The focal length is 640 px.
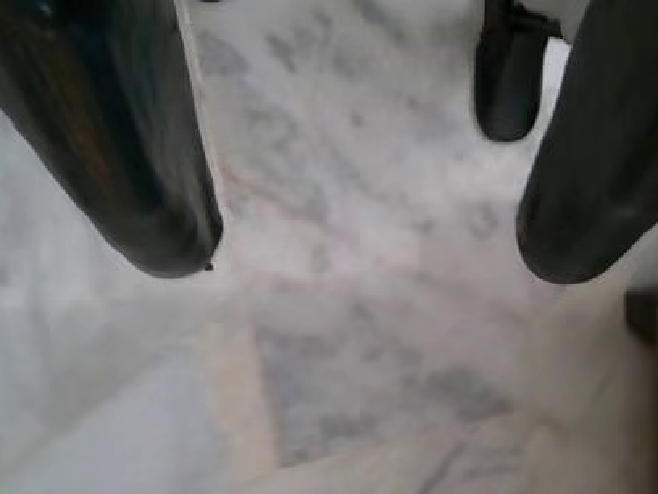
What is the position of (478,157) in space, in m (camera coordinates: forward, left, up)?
(0.675, -0.159, 0.094)

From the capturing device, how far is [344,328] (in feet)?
2.246

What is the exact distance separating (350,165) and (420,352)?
8.64 inches

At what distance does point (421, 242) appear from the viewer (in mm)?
682

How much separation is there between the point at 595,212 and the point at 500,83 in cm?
59.3

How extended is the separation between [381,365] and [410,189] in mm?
194

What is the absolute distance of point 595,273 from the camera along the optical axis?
0.092m

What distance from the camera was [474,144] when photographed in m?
0.671

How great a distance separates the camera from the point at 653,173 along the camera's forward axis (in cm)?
6.8

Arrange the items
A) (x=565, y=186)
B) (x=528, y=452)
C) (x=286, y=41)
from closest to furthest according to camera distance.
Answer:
1. (x=565, y=186)
2. (x=286, y=41)
3. (x=528, y=452)

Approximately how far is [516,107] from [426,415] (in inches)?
13.79

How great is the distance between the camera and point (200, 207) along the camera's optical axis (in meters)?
0.094

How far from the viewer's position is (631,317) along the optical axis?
2.410 feet

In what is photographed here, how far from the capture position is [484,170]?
0.678 meters

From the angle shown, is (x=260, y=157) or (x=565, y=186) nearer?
(x=565, y=186)

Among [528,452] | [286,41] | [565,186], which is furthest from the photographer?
[528,452]

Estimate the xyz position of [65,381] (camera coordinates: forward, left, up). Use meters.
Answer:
(0.659, 0.270, -0.139)

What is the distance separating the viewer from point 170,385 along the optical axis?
0.669 m

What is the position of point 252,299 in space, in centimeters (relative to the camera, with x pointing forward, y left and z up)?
(66.7, 7.9, -5.6)

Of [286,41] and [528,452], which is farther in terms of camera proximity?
[528,452]

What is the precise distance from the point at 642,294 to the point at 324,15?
1.505 feet

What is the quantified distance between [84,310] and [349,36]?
38.0 cm

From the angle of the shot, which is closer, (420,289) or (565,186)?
(565,186)
